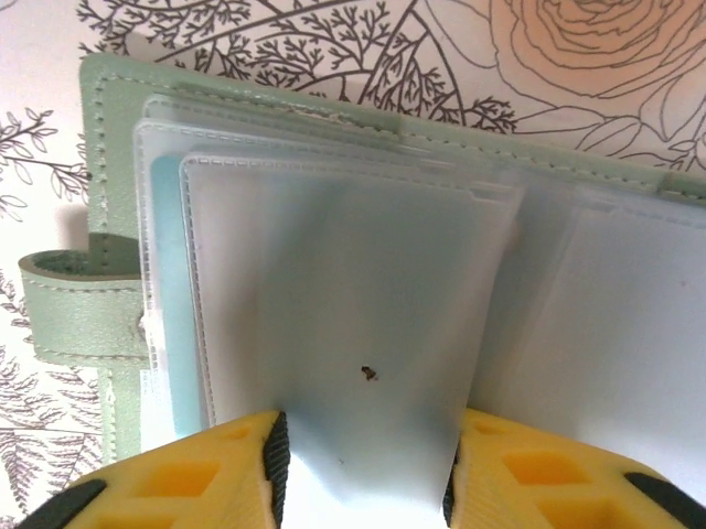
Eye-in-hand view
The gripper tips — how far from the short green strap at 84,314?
The short green strap at 84,314 is 0.063 m away.
